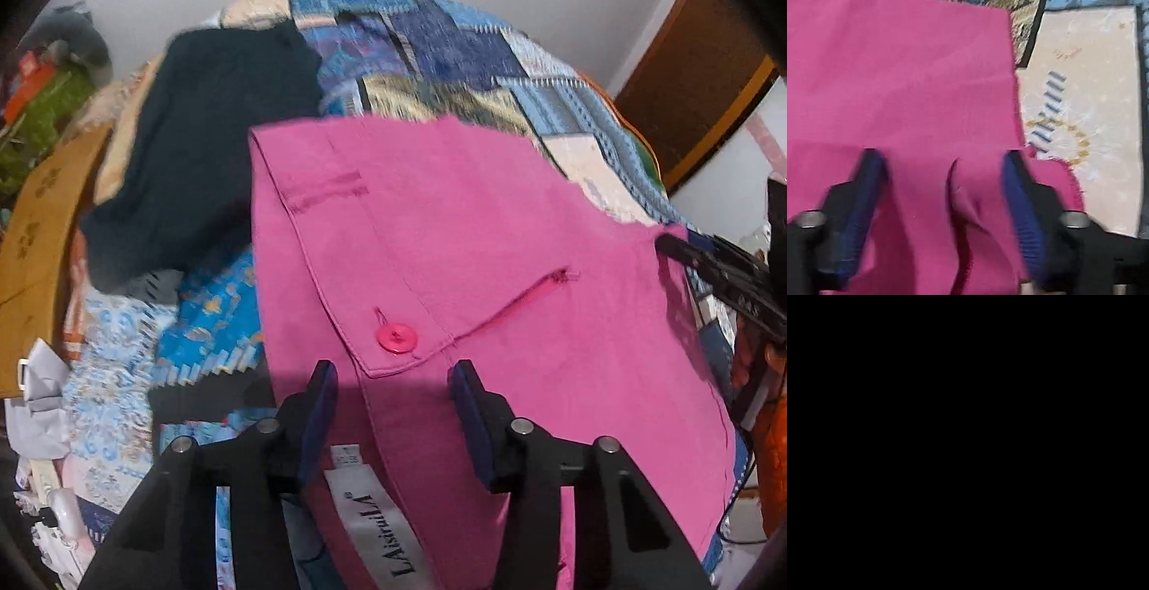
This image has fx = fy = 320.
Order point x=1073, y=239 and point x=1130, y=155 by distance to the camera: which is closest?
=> Looks like point x=1073, y=239.
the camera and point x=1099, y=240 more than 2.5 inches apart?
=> yes
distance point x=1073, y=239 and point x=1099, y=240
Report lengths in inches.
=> Just about 0.3 inches.
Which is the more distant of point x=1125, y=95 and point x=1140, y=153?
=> It would be point x=1125, y=95.
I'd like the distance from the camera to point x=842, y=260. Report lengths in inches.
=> I'd estimate 2.9 inches.
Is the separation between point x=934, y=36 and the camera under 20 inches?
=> yes
